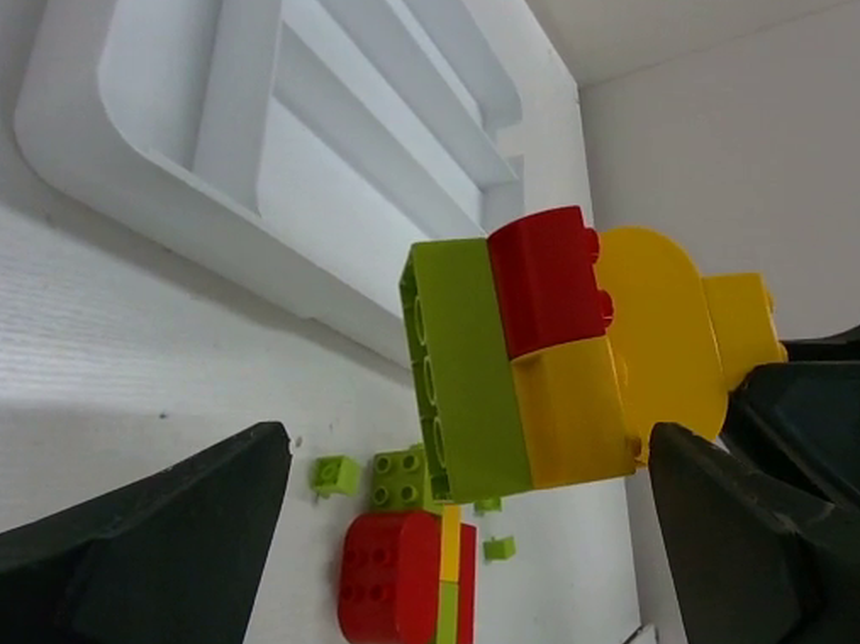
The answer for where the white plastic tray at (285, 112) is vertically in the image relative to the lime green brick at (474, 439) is up.
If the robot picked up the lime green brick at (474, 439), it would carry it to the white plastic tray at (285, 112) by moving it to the left in the frame.
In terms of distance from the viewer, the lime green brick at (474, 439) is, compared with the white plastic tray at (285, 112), closer.
